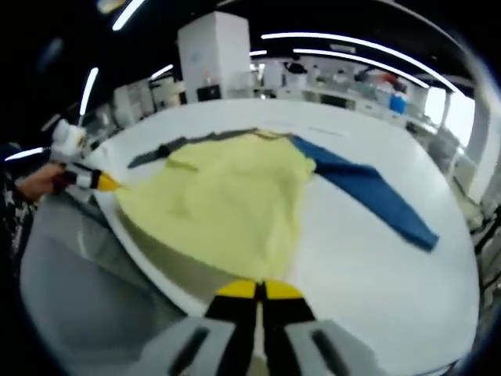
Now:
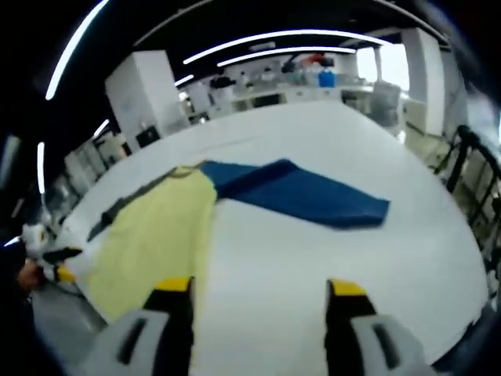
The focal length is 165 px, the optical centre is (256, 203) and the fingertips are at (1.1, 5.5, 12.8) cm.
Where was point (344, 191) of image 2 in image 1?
[412, 214]
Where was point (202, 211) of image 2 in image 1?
[296, 179]
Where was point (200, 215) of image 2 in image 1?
[294, 182]
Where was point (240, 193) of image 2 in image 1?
[332, 176]
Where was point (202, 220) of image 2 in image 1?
[296, 187]
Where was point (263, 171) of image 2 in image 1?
[354, 167]
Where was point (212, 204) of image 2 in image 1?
[311, 176]
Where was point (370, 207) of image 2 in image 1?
[427, 235]
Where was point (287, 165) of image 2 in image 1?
[373, 172]
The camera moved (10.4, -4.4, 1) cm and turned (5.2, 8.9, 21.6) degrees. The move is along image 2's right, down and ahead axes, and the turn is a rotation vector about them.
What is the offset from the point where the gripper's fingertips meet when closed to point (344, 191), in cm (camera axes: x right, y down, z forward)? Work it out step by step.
Match in image 1: (412, 214)
Lens distortion: too large to triangulate
Depth by eye ≈ 23.5 cm
Right of the camera ≈ 14.0 cm
Down from the camera ≈ -1.9 cm
From the fingertips = (right, down, depth) − fingertips = (14.0, -1.9, 23.5) − (1.1, 5.5, 12.8) = (12.9, -7.4, 10.7) cm
Is that point where the fingertips would close? no
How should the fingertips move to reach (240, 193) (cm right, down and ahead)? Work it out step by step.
Match in image 1: (332, 176)
Lens distortion: too large to triangulate
Depth by eye ≈ 29.3 cm
Right of the camera = (x − centre x) × depth / focal length = (240 − 256) × 29.3 / 165 = -2.8 cm
Down from the camera = (y − centre y) × depth / focal length = (193 − 203) × 29.3 / 165 = -1.8 cm
From the fingertips = (right, down, depth) − fingertips = (-2.8, -1.8, 29.3) − (1.1, 5.5, 12.8) = (-3.9, -7.3, 16.5) cm
Is that point where the fingertips would close? no
